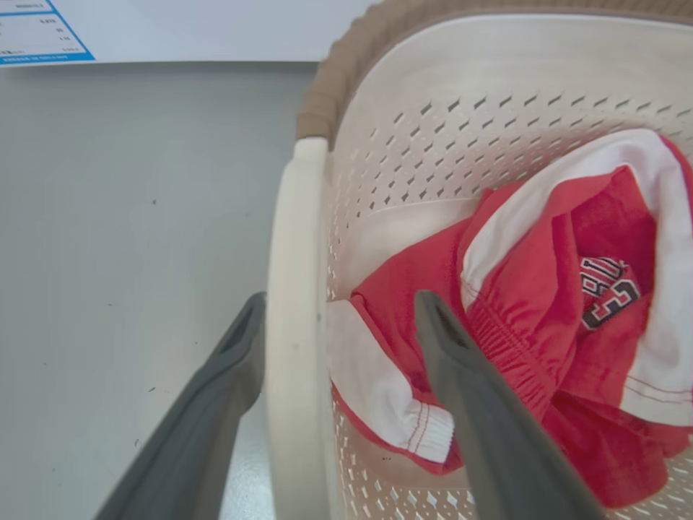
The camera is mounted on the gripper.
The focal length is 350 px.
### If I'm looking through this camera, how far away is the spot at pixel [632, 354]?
Along the camera's viewing axis, the spot at pixel [632, 354] is 16.8 cm out.

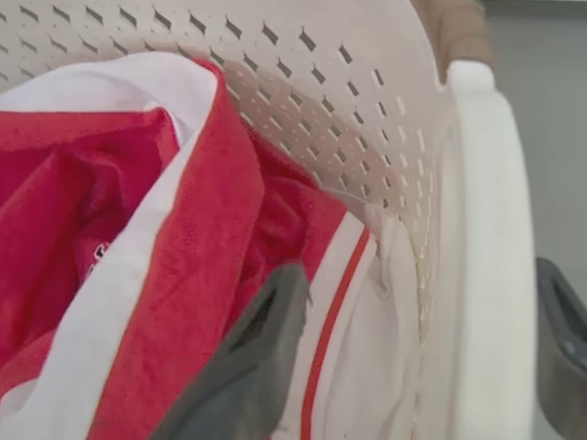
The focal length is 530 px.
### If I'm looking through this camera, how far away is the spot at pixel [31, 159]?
Along the camera's viewing axis, the spot at pixel [31, 159] is 20.9 cm out.

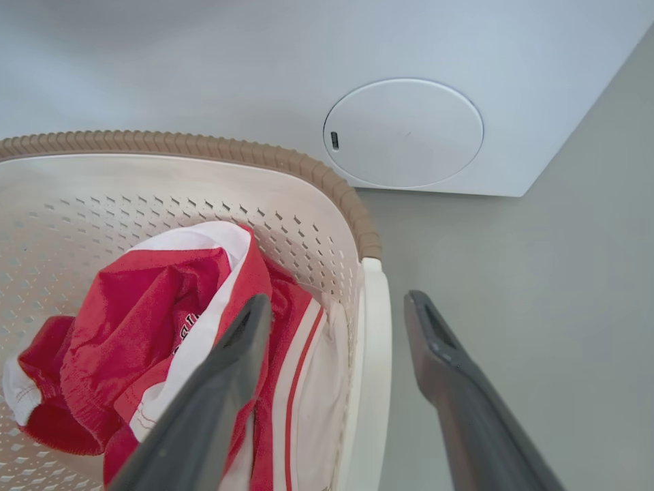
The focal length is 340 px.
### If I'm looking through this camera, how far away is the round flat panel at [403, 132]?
Along the camera's viewing axis, the round flat panel at [403, 132] is 24.3 cm out.

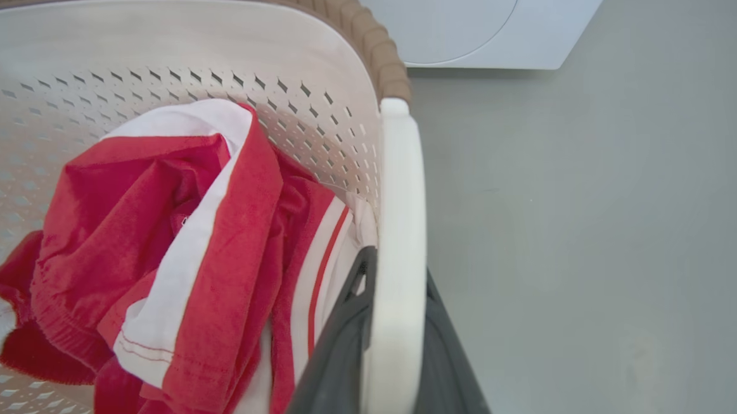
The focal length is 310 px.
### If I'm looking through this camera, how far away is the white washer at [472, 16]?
Along the camera's viewing axis, the white washer at [472, 16] is 19.8 cm out.

